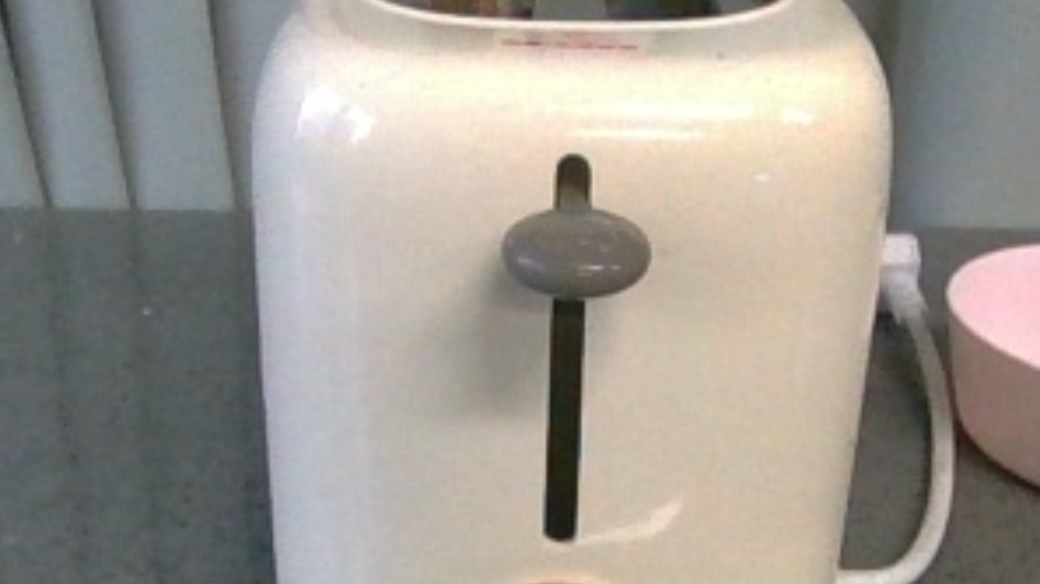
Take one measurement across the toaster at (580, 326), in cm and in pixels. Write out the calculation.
Physical size ≈ 11.8 cm
Opposite edges: (260, 326), (870, 326)
Apparent size = 870 - 260 = 610 px
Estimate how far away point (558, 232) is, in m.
0.23
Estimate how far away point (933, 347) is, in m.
0.49
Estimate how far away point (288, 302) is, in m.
0.27
